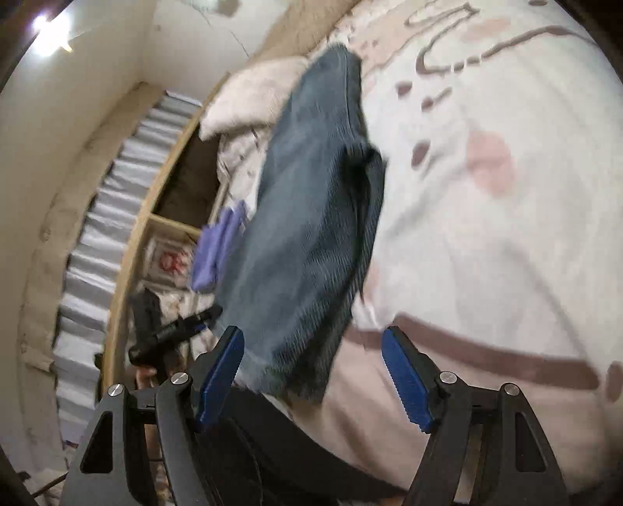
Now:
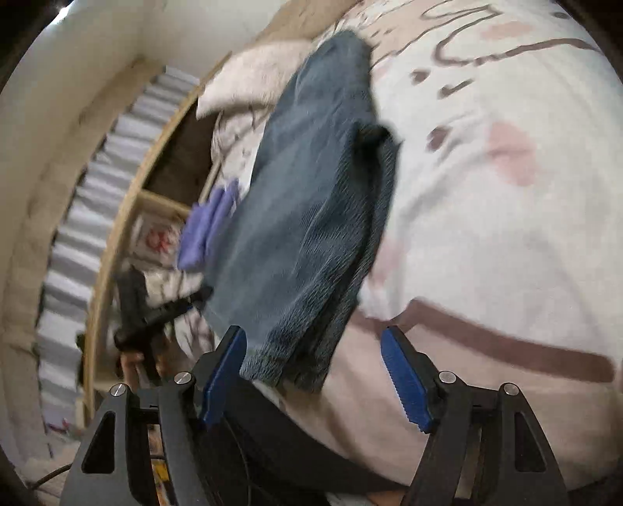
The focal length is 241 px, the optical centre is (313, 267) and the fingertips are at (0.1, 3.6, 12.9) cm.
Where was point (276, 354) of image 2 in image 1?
[280, 367]
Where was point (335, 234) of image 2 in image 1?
[329, 254]
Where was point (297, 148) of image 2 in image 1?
[295, 170]
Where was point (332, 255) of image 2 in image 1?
[327, 274]
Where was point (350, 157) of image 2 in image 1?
[339, 179]
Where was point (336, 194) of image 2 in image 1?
[329, 216]
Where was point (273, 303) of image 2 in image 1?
[277, 320]
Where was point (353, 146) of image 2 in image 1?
[341, 169]
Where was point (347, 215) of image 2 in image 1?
[339, 235]
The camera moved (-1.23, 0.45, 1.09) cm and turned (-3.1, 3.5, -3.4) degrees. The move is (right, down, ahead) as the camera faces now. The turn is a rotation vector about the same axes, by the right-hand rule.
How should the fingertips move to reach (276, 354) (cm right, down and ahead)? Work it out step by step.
Same point in image 1: (280, 367)
Lens distortion: small
With the camera's turn undone = (280, 367) rotated by (3.1, -3.5, 3.4) degrees = (260, 351)
Parallax in x = 260 - 276 = -16 px
Pixels from centre = 260 - 313 = -53 px
Depth = (focal length * move right - pixels from centre * move ahead) / parallax = (241 * (-1.23) - (-53) * 1.09) / (-16) = (-296.43 - (-57.77)) / (-16) = -238.66 / (-16) = 14.9 cm
Right of the camera ≈ -2.4 cm
Down from the camera ≈ 5.7 cm
From the fingertips = (right, down, depth) - fingertips = (-2.4, 5.7, 14.9) - (0.1, 3.6, 12.9) = (-2.5, 2.1, 2.0) cm
Between the fingers? no
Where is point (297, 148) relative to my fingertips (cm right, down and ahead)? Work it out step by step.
Same point in image 1: (295, 170)
Lens distortion: too large to triangulate
Depth ≈ 26.9 cm
Right of the camera ≈ -2.0 cm
Down from the camera ≈ -14.5 cm
From the fingertips = (right, down, depth) - fingertips = (-2.0, -14.5, 26.9) - (0.1, 3.6, 12.9) = (-2.1, -18.1, 14.0) cm
Between the fingers? no
